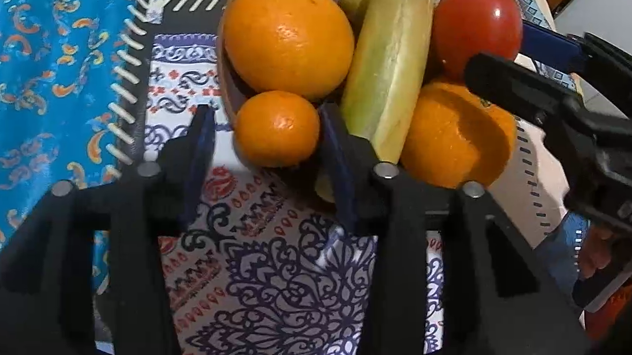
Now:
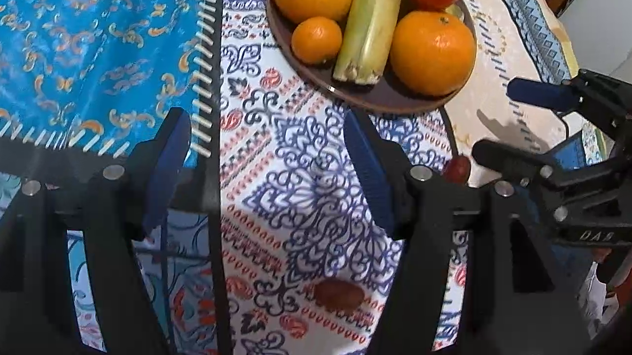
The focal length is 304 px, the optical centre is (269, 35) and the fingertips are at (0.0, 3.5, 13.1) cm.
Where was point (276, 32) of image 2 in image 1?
[228, 104]
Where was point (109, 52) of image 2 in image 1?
out of view
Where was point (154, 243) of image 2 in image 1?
out of view
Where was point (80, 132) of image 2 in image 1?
out of view
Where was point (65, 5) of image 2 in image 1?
out of view
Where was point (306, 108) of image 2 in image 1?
[272, 228]
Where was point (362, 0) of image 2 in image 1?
[371, 67]
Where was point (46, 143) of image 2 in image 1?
out of view
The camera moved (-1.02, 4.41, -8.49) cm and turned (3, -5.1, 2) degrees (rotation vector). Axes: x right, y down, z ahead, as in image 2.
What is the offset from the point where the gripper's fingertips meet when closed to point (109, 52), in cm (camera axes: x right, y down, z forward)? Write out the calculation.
Match in image 1: out of view, so can't triangulate
Estimated depth ≈ 19.5 cm
Right of the camera ≈ -11.4 cm
Down from the camera ≈ 1.2 cm
Offset = (right, down, depth) − fingertips = (-11.4, 1.2, 19.5) − (0.0, 3.5, 13.1) = (-11.4, -2.3, 6.4) cm
Between the fingers? no
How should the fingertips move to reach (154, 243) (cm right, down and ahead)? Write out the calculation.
Match in image 1: out of view, so can't triangulate
Estimated depth ≈ 12.6 cm
Right of the camera ≈ -6.2 cm
Down from the camera ≈ 11.2 cm
Offset = (right, down, depth) − fingertips = (-6.2, 11.2, 12.6) − (0.0, 3.5, 13.1) = (-6.2, 7.7, -0.5) cm
Between the fingers? no
